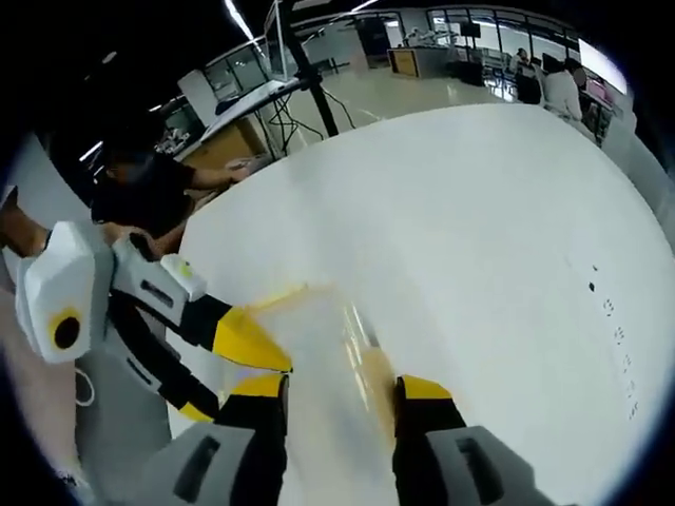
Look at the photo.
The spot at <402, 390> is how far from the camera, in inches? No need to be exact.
It's 4 inches away.

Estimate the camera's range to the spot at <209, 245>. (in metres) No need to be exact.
That's 0.34 metres.

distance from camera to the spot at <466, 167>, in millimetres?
Somewhere near 272 millimetres.

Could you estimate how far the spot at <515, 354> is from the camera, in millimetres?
It's about 141 millimetres away.

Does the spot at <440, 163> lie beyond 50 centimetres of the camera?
No

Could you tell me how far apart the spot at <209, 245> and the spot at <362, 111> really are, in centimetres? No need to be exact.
That's roughly 265 centimetres.

